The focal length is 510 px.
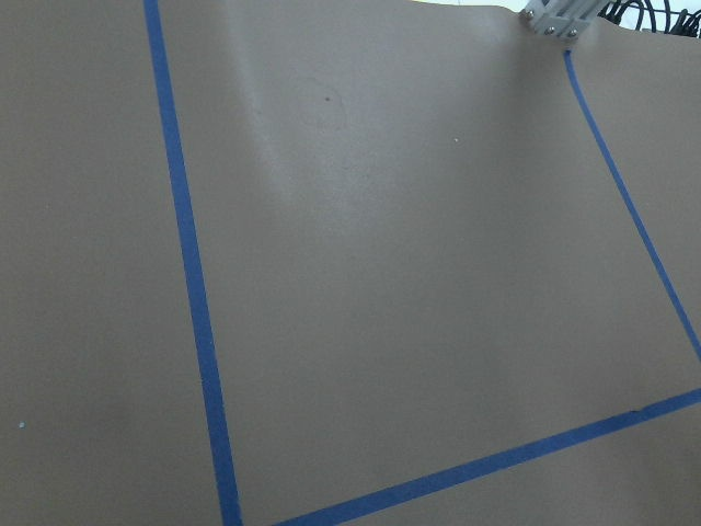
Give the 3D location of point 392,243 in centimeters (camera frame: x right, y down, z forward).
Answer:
(3.1, -1.5, 36.9)

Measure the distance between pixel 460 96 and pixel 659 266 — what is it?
0.774 feet

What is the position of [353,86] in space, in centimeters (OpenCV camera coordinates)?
(0.2, -14.5, 41.3)

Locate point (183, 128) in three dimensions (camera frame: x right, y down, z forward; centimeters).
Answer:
(-11.3, -9.3, 34.5)

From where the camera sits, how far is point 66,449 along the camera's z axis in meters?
0.255

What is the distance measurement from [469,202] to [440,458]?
19.8cm

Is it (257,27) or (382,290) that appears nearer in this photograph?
(382,290)

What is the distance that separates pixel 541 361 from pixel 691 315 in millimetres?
179

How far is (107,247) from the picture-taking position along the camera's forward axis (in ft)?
0.981

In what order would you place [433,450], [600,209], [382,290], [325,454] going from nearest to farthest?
[325,454], [433,450], [382,290], [600,209]

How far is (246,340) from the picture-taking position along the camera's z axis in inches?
12.07

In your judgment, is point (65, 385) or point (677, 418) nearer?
point (65, 385)

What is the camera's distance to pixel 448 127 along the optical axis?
432mm

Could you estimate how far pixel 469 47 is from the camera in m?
0.481

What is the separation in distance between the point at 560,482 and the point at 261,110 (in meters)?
0.334

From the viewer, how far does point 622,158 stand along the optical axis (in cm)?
49.8

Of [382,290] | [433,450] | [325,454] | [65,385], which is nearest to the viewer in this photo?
[65,385]

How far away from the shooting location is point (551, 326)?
390 millimetres

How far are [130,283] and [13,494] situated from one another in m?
0.118

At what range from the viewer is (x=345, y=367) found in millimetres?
321

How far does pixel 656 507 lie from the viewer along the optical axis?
0.361m

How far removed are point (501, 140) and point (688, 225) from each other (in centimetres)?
21.5

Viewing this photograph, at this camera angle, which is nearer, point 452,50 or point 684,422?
point 684,422
